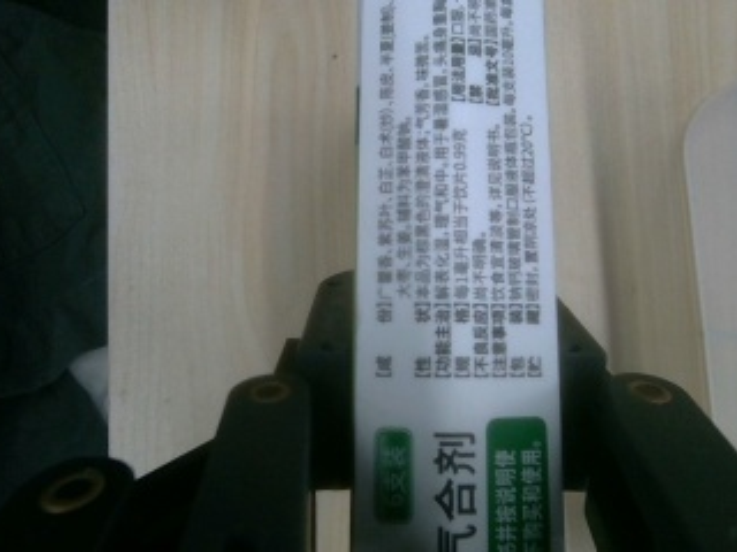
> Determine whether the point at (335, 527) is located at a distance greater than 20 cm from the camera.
no
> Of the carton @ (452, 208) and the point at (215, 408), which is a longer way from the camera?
the point at (215, 408)
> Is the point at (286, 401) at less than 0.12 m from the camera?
yes
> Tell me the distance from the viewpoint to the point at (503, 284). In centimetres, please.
7.4 cm
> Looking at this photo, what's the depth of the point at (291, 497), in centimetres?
5.4 cm
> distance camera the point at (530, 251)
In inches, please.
2.9 in
